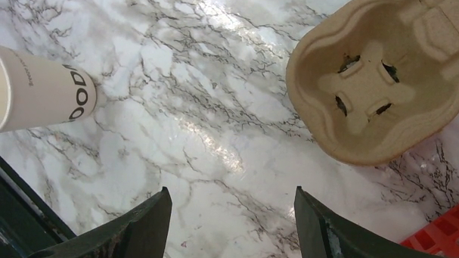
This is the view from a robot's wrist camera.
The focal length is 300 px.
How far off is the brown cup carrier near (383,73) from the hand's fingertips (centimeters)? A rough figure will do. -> 17 centimeters, roughly.
